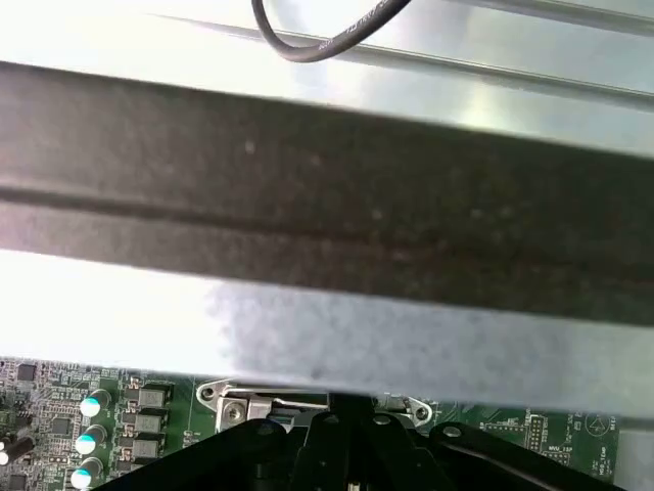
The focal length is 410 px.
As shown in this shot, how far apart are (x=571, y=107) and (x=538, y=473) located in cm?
24.7

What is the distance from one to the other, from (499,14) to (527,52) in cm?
2.6

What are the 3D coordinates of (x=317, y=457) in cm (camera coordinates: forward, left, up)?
(10.4, 0.2, -5.3)

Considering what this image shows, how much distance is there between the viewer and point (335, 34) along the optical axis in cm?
21.0

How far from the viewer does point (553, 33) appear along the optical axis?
0.719 feet

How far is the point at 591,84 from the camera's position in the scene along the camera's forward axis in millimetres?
235

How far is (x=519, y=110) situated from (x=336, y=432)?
234 mm

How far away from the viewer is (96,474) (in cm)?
16.9

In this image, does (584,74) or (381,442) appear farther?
(584,74)

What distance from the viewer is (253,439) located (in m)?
0.115

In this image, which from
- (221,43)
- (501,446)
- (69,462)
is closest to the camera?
(501,446)

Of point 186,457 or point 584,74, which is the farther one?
point 584,74

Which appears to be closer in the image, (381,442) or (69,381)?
(381,442)

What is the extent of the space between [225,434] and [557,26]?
0.843 feet

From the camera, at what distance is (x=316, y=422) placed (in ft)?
0.414

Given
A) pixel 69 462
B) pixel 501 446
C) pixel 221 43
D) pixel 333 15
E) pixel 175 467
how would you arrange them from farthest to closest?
1. pixel 221 43
2. pixel 333 15
3. pixel 69 462
4. pixel 501 446
5. pixel 175 467

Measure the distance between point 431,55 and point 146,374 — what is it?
0.224 metres

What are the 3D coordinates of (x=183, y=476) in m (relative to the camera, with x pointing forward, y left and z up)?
(0.087, 0.031, -0.048)

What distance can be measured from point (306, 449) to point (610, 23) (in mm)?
267

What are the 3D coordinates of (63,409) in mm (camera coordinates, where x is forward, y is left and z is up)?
(171, 111, -67)

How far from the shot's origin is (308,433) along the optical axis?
11.9 centimetres

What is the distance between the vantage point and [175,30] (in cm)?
24.1

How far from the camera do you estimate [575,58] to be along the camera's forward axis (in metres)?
0.221
